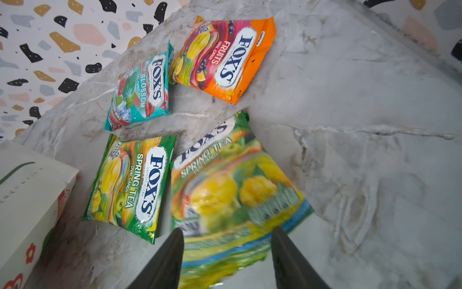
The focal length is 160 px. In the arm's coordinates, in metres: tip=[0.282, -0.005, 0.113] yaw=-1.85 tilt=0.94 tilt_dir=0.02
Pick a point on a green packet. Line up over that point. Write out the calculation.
Green packet: pixel (129, 184)
Spot straight below the gripper: (246, 231)
Gap right in the image ≈ -0.182 m
Gap up in the image ≈ 0.054 m
Image right, in the arm's axes = (cos(yaw), sin(yaw)) = (cos(-1.85), sin(-1.85)) = (-0.276, -0.961)
Image up, in the arm's axes = (-sin(yaw), cos(yaw)) = (0.961, -0.276)
Move = gap right × image right + gap up × image up = -0.182 × (-0.276, -0.961) + 0.054 × (0.961, -0.276) = (0.102, 0.160) m
Goal = tip + move = (0.282, -0.005) + (0.102, 0.160) = (0.384, 0.155) m
Length of the move = √(0.102² + 0.160²) = 0.190 m
Already lined up (within 0.02 m)? 0.190 ≥ 0.02, so no
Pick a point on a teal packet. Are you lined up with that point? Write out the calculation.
Teal packet: pixel (140, 97)
Spot straight below the gripper: (246, 231)
Gap right in the image ≈ -0.185 m
Gap up in the image ≈ 0.193 m
Image right, in the arm's axes = (cos(yaw), sin(yaw)) = (cos(-1.85), sin(-1.85)) = (-0.276, -0.961)
Image up, in the arm's axes = (-sin(yaw), cos(yaw)) = (0.961, -0.276)
Move = gap right × image right + gap up × image up = -0.185 × (-0.276, -0.961) + 0.193 × (0.961, -0.276) = (0.237, 0.125) m
Goal = tip + move = (0.282, -0.005) + (0.237, 0.125) = (0.519, 0.120) m
Length of the move = √(0.237² + 0.125²) = 0.268 m
Lined up (within 0.02 m)? 0.268 ≥ 0.02, so no
